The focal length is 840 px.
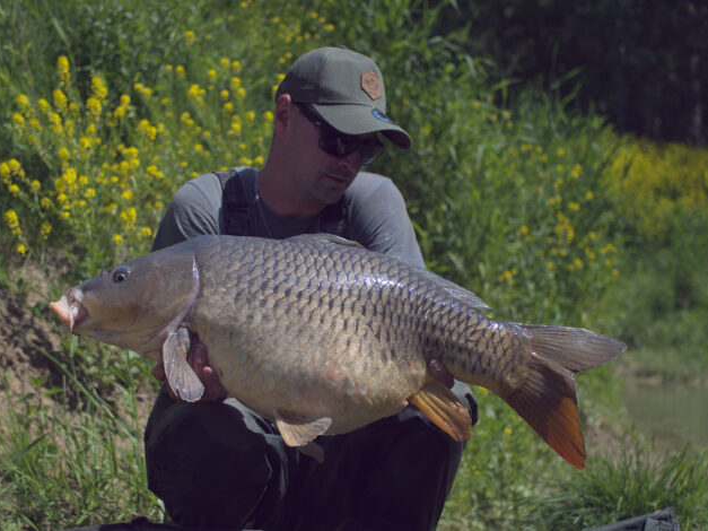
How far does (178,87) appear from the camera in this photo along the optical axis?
420cm

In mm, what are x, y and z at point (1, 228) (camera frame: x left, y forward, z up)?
(1380, 3240, 144)

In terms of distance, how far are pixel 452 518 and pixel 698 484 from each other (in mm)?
844

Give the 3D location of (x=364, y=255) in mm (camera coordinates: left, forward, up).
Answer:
(-22, 1848, 21)

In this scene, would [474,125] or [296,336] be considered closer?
[296,336]

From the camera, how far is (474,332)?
187cm

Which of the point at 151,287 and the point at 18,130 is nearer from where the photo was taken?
the point at 151,287

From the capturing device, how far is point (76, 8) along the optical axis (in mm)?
4150

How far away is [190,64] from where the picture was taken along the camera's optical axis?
4.40 meters

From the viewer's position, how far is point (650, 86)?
21.0m

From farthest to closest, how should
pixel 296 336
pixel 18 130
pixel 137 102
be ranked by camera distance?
pixel 137 102
pixel 18 130
pixel 296 336

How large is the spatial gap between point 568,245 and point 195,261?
3930 mm

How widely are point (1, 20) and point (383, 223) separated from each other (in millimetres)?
2354

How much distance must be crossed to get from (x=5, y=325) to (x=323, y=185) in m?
1.43

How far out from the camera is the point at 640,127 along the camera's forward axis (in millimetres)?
21829

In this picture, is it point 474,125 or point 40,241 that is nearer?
point 40,241

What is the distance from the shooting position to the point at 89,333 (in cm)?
175

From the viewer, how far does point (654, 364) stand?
24.1ft

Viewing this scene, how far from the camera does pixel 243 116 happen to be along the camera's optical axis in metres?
3.89

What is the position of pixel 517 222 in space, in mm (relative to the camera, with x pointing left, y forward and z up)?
(-903, 4663, 240)

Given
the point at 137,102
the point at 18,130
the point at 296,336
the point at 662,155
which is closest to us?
the point at 296,336

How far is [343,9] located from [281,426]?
376 centimetres

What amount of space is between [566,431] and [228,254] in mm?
846
